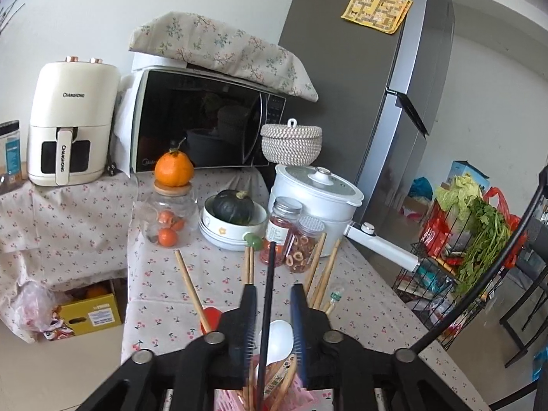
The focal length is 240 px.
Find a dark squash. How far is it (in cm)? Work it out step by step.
Position in the image: (235, 217)
Endpoints: (211, 204), (253, 209)
Size in pixels = √((253 − 211)² + (209 − 204)²) = 42 px
Physical size ≈ 9.6 cm
Depth = focal length × physical size ÷ size in pixels = 240 × 9.6 ÷ 42 = 54.9 cm
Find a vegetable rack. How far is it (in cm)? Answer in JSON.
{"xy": [468, 236], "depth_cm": 47.1}
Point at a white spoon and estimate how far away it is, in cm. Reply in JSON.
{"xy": [280, 336], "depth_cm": 21.5}
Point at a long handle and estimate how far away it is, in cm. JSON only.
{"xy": [385, 247], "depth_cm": 54.6}
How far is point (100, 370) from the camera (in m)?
0.43
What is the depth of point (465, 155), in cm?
225.2
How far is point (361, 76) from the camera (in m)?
0.67
